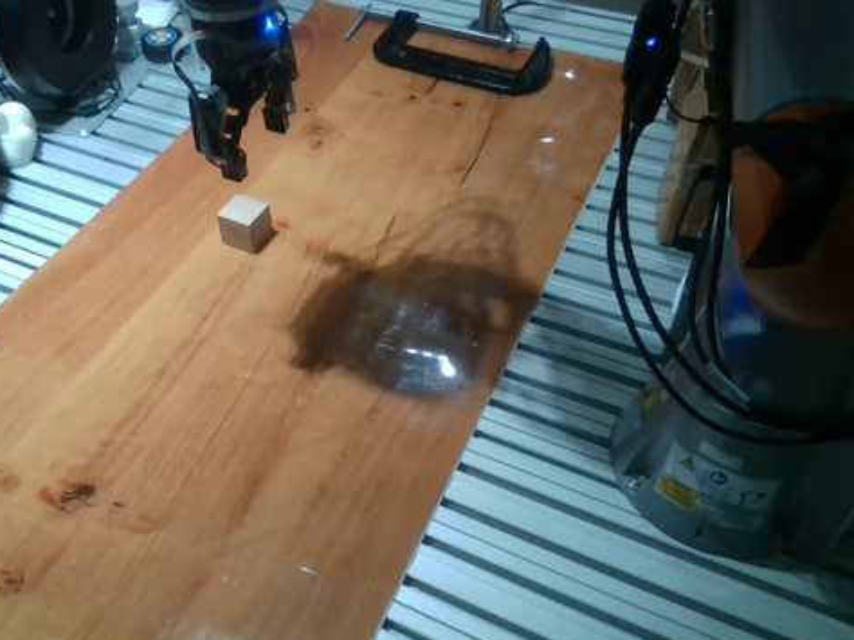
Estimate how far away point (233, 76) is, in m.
0.748
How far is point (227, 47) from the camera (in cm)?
72.0
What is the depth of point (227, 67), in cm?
73.4
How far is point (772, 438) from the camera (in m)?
0.662
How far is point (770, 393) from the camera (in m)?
0.654
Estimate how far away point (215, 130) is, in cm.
74.7
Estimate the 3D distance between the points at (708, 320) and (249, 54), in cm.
45.4
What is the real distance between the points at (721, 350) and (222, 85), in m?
0.489
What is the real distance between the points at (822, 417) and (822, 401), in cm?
1.3
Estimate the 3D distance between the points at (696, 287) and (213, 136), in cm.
44.8
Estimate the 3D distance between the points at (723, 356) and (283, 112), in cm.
48.1
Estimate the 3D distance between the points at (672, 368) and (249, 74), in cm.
46.3
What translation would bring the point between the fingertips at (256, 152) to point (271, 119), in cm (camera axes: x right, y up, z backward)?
1.3, 3.8, -2.0
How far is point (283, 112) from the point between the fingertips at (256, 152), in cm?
5.0
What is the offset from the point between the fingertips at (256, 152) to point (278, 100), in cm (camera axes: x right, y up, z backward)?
2.3, 5.2, 0.4
